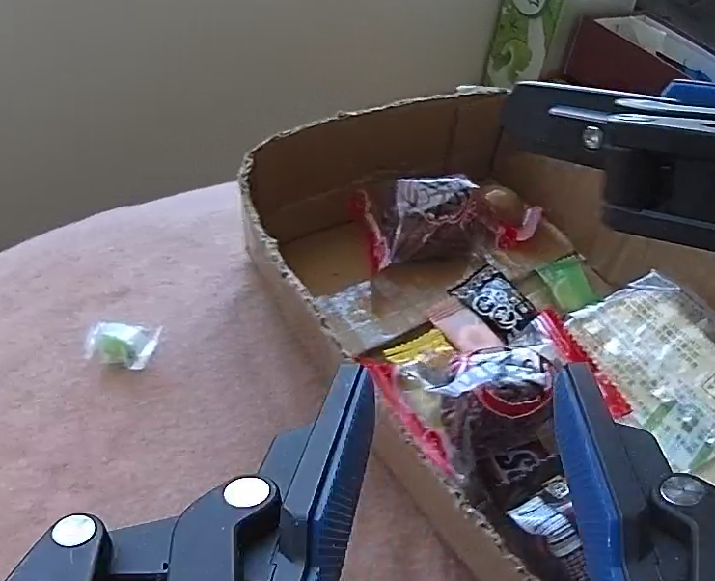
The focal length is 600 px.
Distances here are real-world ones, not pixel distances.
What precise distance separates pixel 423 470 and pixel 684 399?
4.35 inches

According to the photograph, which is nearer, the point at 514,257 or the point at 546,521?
the point at 546,521

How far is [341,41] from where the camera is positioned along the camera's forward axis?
75.8cm

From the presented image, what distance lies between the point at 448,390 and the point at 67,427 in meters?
0.16

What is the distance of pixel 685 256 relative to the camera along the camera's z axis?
0.25 meters

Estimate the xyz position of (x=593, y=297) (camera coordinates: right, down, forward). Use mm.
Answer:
(117, 5, 279)

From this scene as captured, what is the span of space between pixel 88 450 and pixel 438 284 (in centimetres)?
17.7

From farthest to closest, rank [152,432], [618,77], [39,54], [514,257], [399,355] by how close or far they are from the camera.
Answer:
[618,77], [39,54], [514,257], [399,355], [152,432]

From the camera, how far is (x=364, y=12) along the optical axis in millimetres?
739

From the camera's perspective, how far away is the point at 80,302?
0.27 meters

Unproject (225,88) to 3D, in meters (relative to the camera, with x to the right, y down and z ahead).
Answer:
(-0.176, -0.252, 0.720)

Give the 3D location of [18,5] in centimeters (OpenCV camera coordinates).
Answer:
(-37.8, -28.3, 50.7)

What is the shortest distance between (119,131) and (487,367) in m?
0.64

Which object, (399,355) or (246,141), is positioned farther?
(246,141)

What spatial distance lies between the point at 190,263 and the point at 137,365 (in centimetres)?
6.6

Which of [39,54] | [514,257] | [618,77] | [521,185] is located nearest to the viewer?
[514,257]

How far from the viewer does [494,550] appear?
15.0 centimetres

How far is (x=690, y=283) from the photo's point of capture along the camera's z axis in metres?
0.25

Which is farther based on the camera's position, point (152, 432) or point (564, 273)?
point (564, 273)

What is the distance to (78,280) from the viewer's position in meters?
0.28

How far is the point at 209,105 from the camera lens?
72.8 cm

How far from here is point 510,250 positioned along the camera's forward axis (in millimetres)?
304

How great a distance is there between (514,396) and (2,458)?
208mm
